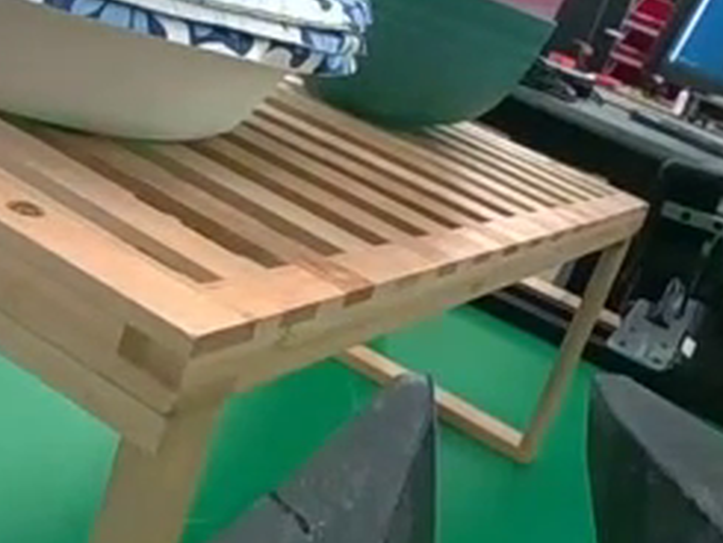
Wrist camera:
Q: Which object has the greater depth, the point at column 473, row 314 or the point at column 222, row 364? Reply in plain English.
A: The point at column 473, row 314 is further away.
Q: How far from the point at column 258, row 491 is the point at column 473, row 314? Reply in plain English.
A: approx 352 millimetres
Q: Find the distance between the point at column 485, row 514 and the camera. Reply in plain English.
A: That's 488 millimetres.
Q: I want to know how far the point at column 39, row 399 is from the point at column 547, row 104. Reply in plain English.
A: I'd say 853 millimetres.
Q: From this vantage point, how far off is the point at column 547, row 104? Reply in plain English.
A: Estimated at 1170 millimetres.
